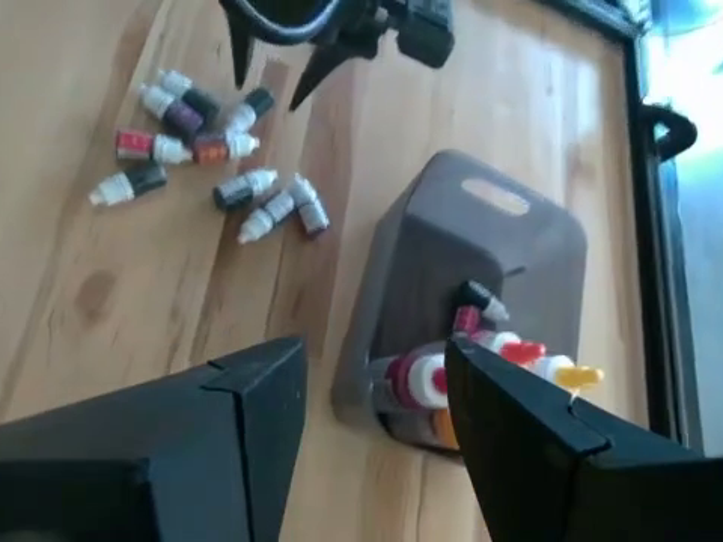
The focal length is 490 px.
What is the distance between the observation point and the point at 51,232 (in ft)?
0.949

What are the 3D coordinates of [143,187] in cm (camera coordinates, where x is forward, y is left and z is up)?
(30.8, 14.1, 5.4)

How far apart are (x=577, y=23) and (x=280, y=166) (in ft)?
1.436

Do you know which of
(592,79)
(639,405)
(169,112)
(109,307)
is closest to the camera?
(109,307)

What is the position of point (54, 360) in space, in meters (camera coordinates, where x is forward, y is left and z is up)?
(0.272, 0.178, -0.052)

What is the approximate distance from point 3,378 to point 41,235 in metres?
0.086

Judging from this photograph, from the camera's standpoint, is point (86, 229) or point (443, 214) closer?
point (86, 229)

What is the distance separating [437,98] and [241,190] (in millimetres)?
224

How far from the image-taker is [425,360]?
26.2 centimetres

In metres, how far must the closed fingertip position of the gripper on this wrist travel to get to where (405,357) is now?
0.171

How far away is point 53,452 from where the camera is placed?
4.5 centimetres

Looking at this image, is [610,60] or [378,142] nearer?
[378,142]

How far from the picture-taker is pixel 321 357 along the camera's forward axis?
341mm

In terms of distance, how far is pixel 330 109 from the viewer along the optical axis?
0.403 meters

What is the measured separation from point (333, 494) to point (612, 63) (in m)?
0.575

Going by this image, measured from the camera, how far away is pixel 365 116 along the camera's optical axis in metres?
0.416

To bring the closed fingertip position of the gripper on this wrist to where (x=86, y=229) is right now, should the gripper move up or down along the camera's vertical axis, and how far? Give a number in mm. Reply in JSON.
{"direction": "up", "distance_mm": 45}

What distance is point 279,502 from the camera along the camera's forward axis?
0.079 meters

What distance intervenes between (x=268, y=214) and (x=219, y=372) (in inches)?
10.55

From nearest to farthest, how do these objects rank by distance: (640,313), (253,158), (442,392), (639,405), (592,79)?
1. (442,392)
2. (253,158)
3. (639,405)
4. (640,313)
5. (592,79)

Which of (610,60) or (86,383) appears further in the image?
(610,60)

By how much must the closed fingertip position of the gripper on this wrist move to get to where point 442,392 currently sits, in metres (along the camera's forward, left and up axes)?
(0.146, -0.037, -0.044)

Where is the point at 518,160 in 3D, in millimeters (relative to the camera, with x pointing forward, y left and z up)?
(480, -151, 107)

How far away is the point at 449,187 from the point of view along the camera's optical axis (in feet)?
1.205

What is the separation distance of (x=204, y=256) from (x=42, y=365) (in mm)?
114

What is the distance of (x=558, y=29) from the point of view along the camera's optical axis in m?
0.567

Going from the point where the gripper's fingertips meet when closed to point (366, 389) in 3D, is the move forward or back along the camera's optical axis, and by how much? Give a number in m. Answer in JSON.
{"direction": "forward", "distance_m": 0.193}
